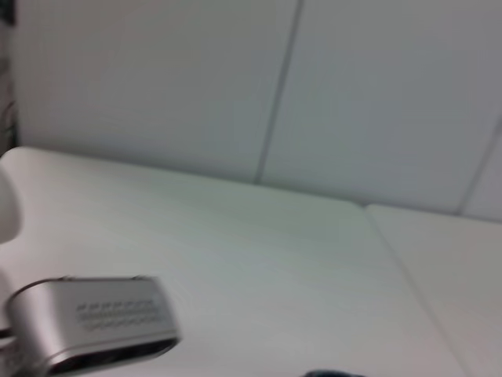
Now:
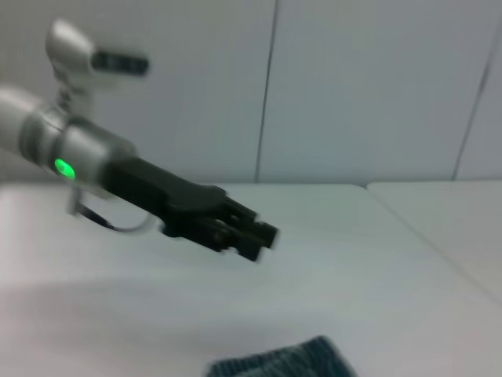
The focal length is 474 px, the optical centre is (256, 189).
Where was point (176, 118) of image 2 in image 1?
[187, 107]
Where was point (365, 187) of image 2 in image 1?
[364, 206]
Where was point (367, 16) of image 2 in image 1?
[394, 38]
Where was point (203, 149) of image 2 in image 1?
[208, 142]
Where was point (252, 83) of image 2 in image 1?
[267, 86]
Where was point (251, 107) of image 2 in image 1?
[262, 110]
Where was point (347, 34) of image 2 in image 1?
[370, 54]
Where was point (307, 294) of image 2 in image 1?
[263, 309]
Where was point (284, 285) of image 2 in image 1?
[244, 296]
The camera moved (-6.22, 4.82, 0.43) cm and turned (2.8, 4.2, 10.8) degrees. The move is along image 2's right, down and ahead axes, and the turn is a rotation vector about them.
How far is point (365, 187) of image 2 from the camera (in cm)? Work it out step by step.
In image 1: (364, 206)
Lens distortion: small
Without the rotation = (364, 206) rotated by (-2.8, -4.2, -10.8) degrees = (332, 212)
Parallax in x = 332 − 365 = -33 px
Pixels from centre = 332 − 256 = 76 px
Depth = (focal length × move right − pixels from centre × move ahead) ÷ parallax = (474 × (-6.22) − 76 × 0.43) ÷ (-33) = (-2948.28 − 32.68) ÷ (-33) = -2980.96 ÷ (-33) = 90.3 cm
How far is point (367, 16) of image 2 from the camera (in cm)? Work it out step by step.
In image 1: (394, 38)
Lens distortion: small
Without the rotation = (394, 38) rotated by (-2.8, -4.2, -10.8) degrees = (328, 46)
Parallax in x = 328 − 367 = -39 px
Pixels from centre = 328 − 256 = 72 px
Depth = (focal length × move right − pixels from centre × move ahead) ÷ parallax = (474 × (-6.22) − 72 × 0.43) ÷ (-39) = (-2948.28 − 30.96) ÷ (-39) = -2979.24 ÷ (-39) = 76.4 cm
